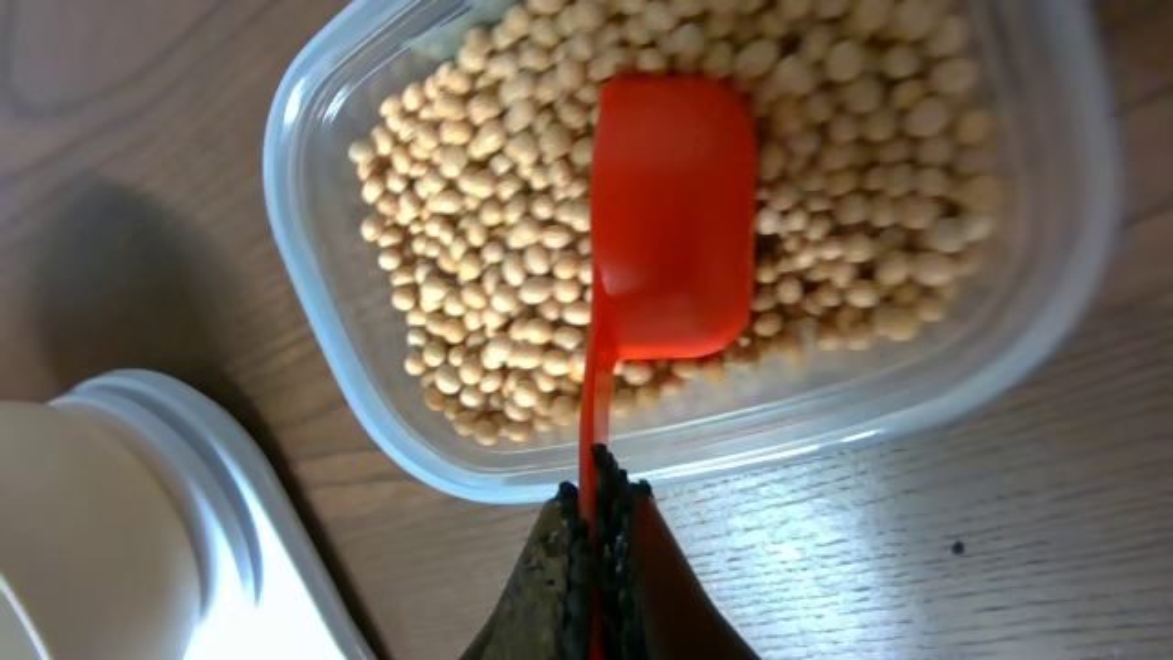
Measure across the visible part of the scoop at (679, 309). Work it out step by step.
Physical size ≈ 3.1 cm
Endpoints: (593, 306), (748, 313)
Size in the image = sqrt((748 - 593)^2 + (313 - 306)^2) = 155 px
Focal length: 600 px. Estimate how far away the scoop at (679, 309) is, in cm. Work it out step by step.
Depth = focal length * physical size / size in the image = 600 * 3.1 / 155 = 12.0 cm
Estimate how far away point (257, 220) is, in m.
0.244
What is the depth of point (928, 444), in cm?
17.5
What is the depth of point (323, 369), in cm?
25.3
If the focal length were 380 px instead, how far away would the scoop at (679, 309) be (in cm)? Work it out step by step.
Depth = focal length * physical size / size in the image = 380 * 3.1 / 155 = 7.6 cm
